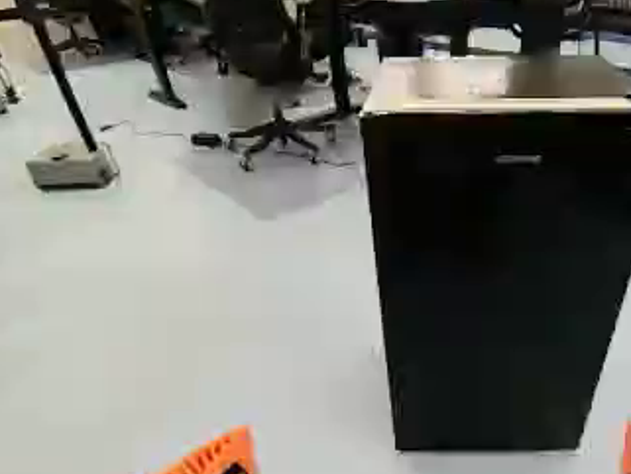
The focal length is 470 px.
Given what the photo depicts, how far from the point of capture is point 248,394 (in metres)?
1.352

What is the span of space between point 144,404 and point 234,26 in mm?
1802

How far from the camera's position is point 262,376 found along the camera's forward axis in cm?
140.7

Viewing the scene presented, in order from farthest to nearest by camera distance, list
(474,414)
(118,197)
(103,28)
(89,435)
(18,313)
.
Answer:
(103,28) → (118,197) → (18,313) → (89,435) → (474,414)

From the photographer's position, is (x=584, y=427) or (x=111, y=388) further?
(x=111, y=388)

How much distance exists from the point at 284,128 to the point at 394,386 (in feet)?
7.461

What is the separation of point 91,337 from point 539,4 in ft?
8.260

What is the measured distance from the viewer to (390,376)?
0.972 metres

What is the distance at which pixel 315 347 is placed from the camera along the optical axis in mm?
1485

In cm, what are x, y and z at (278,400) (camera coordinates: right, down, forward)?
(-10.7, 45.2, 130.9)

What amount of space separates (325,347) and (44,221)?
1766 millimetres

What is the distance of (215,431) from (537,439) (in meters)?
0.829

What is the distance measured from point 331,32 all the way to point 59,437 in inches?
109.41

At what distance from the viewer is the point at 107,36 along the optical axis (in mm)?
6736

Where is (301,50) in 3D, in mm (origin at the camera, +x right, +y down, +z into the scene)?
(-35, -857, 2525)

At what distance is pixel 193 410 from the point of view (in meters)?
1.338

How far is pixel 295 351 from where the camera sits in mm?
1484

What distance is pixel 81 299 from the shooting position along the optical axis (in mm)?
1953

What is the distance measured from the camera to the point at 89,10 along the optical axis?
659.7cm

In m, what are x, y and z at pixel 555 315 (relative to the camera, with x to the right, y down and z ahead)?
(0.446, 0.141, 0.807)

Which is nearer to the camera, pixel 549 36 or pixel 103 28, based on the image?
pixel 549 36

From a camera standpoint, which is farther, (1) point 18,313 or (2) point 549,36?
(2) point 549,36

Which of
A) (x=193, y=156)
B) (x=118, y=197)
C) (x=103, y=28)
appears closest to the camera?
(x=118, y=197)
